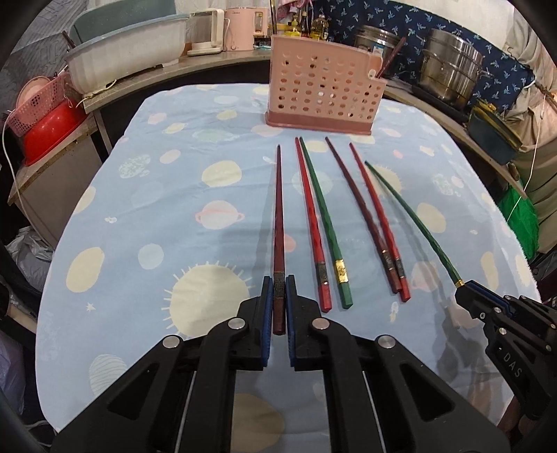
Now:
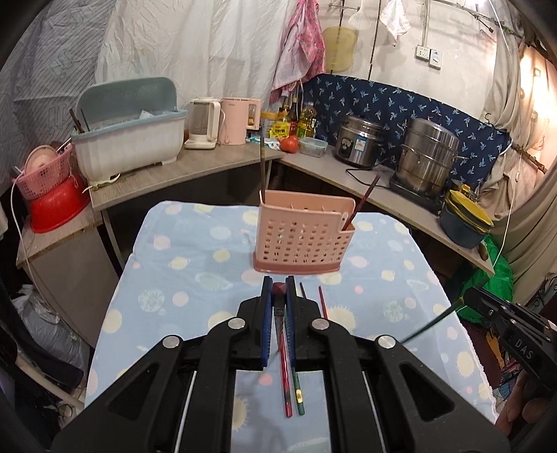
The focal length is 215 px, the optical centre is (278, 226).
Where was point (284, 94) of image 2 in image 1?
[292, 10]
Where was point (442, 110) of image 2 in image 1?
[463, 33]
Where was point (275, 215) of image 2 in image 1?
[291, 47]
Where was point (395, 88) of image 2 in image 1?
[412, 7]
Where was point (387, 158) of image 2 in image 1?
[406, 71]
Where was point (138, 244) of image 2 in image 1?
[131, 126]
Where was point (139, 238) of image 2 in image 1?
[133, 121]
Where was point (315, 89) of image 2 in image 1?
[326, 6]
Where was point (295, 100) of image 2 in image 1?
[304, 14]
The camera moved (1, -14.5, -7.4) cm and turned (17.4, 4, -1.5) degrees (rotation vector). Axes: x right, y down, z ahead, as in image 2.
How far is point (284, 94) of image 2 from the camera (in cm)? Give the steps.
Same point in image 1: (292, 10)
Lens distortion: too large to triangulate
Estimated depth ≈ 124.2 cm
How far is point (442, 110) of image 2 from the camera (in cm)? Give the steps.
Same point in image 1: (463, 33)
Lens distortion: too large to triangulate
Estimated depth ≈ 80.7 cm
